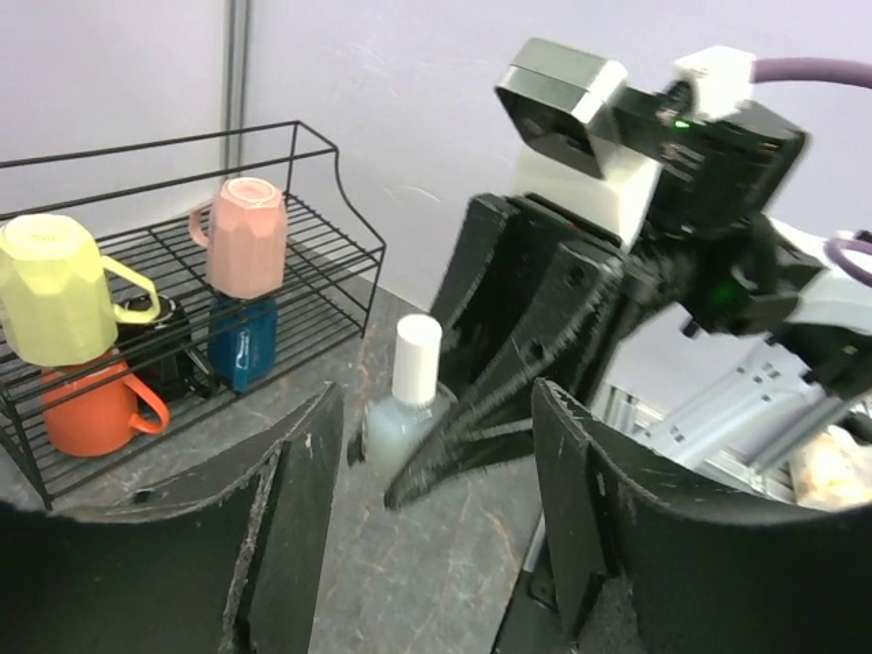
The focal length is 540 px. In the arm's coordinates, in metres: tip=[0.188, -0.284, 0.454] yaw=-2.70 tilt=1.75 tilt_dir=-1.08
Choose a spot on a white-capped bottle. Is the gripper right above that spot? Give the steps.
White-capped bottle: at (398, 421)
Going straight down, the gripper lands: below the picture
Offset right in the picture ≈ -0.002 m
Offset up in the picture ≈ 0.029 m
Picture right, in the arm's axes = (cos(yaw), sin(yaw)) = (cos(-2.70), sin(-2.70)) = (-0.904, -0.427)
Picture up, in the arm's axes = (-sin(yaw), cos(yaw)) = (0.427, -0.904)
Move = offset right × picture right + offset up × picture up = -0.002 × (-0.904, -0.427) + 0.029 × (0.427, -0.904) = (0.014, -0.025) m
New position = tip + move = (0.188, -0.284) + (0.014, -0.025) = (0.202, -0.309) m
Distance to move = √(0.014² + (-0.025)²) = 0.029 m
Lined up (within 0.02 m)? 0.029 ≥ 0.02, so no
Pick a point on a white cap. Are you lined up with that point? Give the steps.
White cap: at (418, 333)
Going straight down, the gripper lands: below the picture
Offset right in the picture ≈ -0.004 m
Offset up in the picture ≈ 0.037 m
Picture right, in the arm's axes = (cos(yaw), sin(yaw)) = (cos(-2.70), sin(-2.70)) = (-0.904, -0.427)
Picture up, in the arm's axes = (-sin(yaw), cos(yaw)) = (0.427, -0.904)
Move = offset right × picture right + offset up × picture up = -0.004 × (-0.904, -0.427) + 0.037 × (0.427, -0.904) = (0.019, -0.032) m
New position = tip + move = (0.188, -0.284) + (0.019, -0.032) = (0.207, -0.316) m
Distance to move = √(0.019² + (-0.032)²) = 0.037 m
Lined up (within 0.02 m)? 0.037 ≥ 0.02, so no
